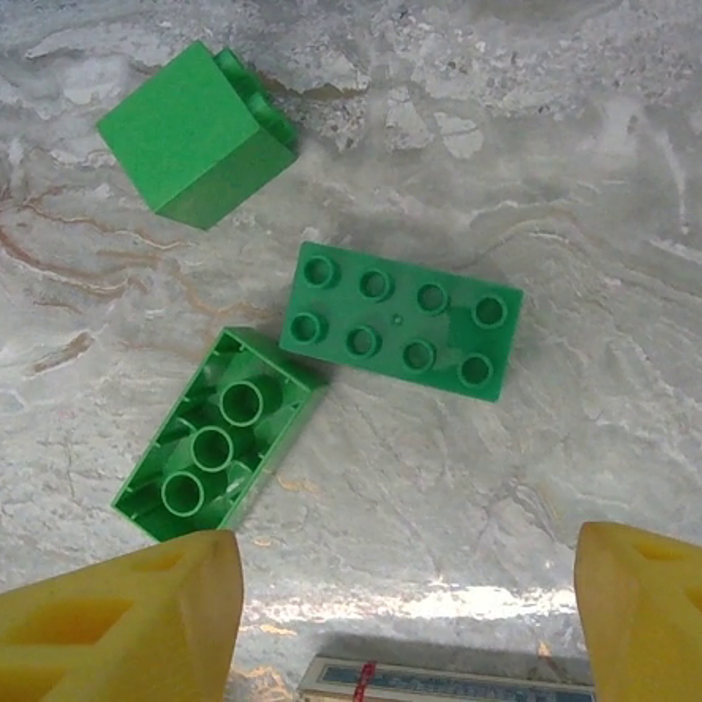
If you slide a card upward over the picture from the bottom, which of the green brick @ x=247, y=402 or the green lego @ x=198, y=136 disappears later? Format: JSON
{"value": "the green lego"}
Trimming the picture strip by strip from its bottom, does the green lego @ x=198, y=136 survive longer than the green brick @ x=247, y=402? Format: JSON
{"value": "yes"}
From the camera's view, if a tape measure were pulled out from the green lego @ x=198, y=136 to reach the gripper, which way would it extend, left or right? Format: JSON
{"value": "right"}
